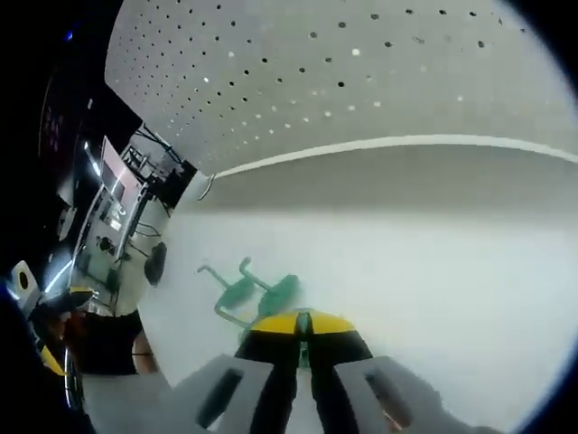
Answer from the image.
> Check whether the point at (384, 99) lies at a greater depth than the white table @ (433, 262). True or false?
true
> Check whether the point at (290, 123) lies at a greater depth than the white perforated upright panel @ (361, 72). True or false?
true
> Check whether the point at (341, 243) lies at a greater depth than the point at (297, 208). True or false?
false
